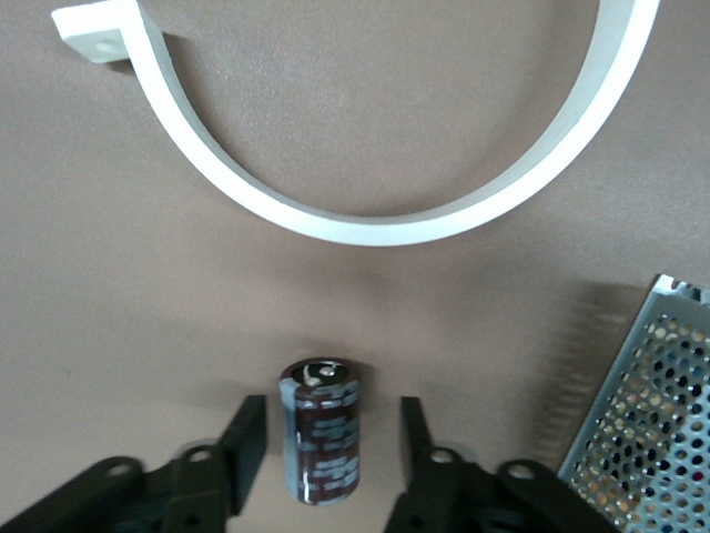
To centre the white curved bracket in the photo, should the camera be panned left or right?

left

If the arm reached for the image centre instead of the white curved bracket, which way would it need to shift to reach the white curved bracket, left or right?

left

